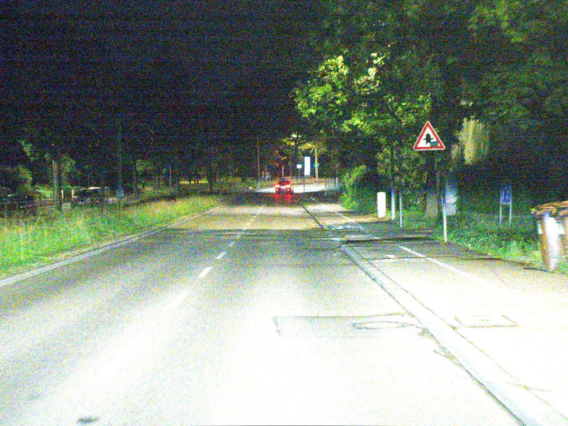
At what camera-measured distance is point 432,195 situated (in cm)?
5502

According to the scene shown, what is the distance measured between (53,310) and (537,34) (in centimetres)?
1134

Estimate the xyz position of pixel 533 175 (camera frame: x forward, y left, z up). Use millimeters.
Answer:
(43487, -8917, 1347)

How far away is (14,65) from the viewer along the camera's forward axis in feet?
203

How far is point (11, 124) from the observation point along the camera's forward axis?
62.1 m

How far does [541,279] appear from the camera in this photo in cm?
1883

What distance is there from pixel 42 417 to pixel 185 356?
3.19 metres

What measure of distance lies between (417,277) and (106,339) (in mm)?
8617

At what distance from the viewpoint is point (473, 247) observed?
1152 inches

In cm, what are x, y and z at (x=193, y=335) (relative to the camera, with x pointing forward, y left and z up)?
(1311, 97, -131)

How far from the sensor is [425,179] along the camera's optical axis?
2136 inches

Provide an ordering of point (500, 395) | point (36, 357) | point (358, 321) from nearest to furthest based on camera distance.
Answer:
point (500, 395) → point (36, 357) → point (358, 321)

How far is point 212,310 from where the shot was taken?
51.8 feet

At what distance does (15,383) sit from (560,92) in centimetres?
1627

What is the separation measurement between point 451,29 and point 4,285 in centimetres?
1187

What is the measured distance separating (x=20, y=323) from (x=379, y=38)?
1356 centimetres

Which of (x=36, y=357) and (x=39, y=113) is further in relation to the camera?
(x=39, y=113)

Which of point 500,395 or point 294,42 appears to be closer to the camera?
point 500,395

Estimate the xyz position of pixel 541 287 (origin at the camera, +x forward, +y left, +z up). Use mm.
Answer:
(17360, -3679, -1055)

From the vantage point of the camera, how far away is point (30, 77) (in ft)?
206

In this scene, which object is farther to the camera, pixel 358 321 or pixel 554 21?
pixel 554 21

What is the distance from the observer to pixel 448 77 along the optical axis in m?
25.9

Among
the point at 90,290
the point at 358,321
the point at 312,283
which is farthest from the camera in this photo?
the point at 312,283
